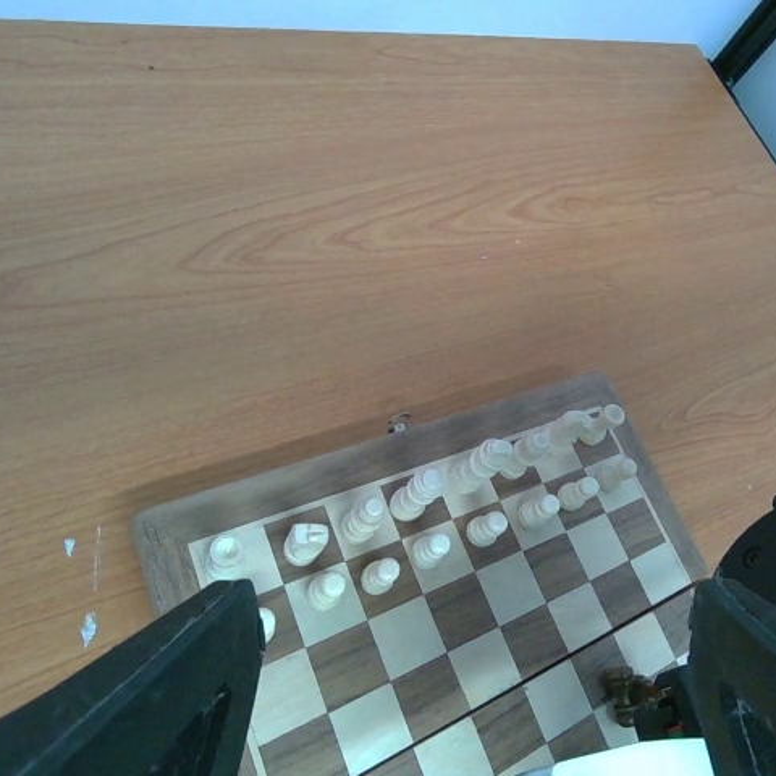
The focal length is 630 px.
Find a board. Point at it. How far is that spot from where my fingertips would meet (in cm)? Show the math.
Where the fingertips would meet: pixel (475, 618), depth: about 9.5 cm
Board: pixel (371, 678), depth: about 29.0 cm
Ahead = object depth - fingertip depth = 29.0 - 9.5 = 19.5 cm
Right of the fingertips: about -4.7 cm
Down from the fingertips: about 9.8 cm
Straight-line distance = sqrt(ahead^2 + right^2 + down^2) = sqrt(19.5^2 + (-4.7)^2 + 9.8^2) = 22.3 cm
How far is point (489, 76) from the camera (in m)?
0.55
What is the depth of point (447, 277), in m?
0.44
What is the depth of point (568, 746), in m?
0.31
